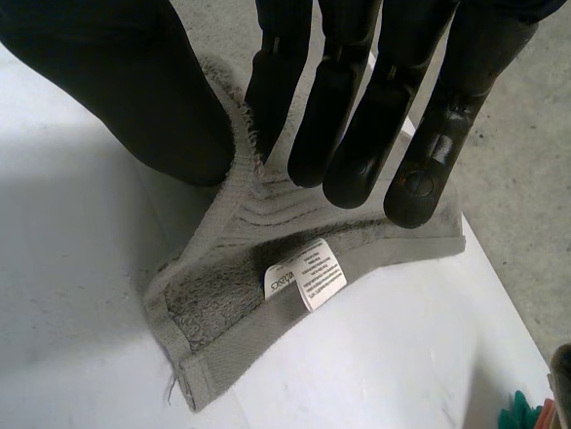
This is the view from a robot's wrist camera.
Point [97, 245] has a depth from the camera of 13.4 cm.
The camera depth at point [343, 358] is 20.3 cm.
The straight-line distance between point [372, 407] and point [193, 207] is 14.0 cm.
From the viewpoint of this photo, point [345, 89] is 13.1 cm away.
The estimated depth of point [193, 207] from the camera is 17.3 cm.
Along the camera's viewing axis, point [115, 200] is 14.7 cm out.
